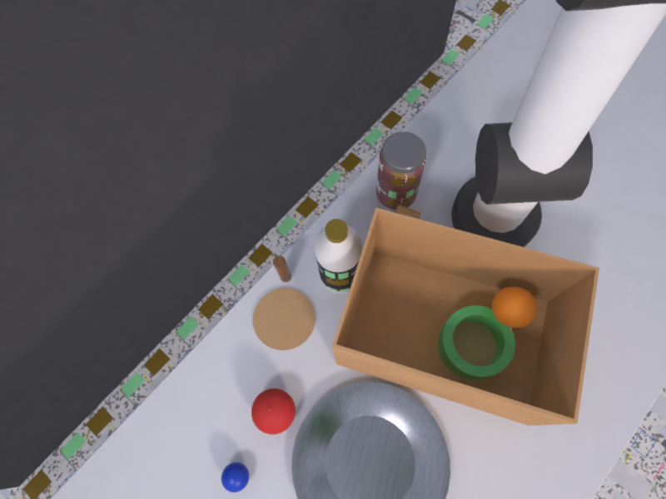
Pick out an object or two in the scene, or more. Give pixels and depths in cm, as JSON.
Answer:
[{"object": "jar", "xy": [400, 170], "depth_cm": 73.0}, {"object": "cylinder", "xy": [282, 269], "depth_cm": 75.7}, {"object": "coaster", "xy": [284, 318], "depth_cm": 79.5}, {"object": "bottle", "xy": [337, 255], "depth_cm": 66.9}]

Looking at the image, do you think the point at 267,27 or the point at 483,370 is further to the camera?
the point at 267,27

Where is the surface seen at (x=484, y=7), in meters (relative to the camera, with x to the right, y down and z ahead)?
(0.574, -0.913, 1.848)

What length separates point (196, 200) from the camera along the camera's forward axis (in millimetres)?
1121

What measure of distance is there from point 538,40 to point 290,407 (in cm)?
84.5

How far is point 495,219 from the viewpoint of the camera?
763 millimetres

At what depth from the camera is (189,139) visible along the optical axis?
0.961 metres

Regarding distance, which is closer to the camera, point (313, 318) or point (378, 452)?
point (378, 452)

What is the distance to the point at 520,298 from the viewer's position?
0.685m

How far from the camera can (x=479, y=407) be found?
2.343 feet

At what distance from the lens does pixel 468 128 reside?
912 mm

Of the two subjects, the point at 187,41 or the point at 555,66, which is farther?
the point at 187,41

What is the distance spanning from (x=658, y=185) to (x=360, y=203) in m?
0.521

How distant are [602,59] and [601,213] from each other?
1.490 ft

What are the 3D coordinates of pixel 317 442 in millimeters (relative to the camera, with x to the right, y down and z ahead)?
(-23, 285, 723)

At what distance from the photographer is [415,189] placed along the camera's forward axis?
31.62 inches

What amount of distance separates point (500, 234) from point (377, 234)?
8.27 inches

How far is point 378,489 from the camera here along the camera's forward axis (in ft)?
2.306
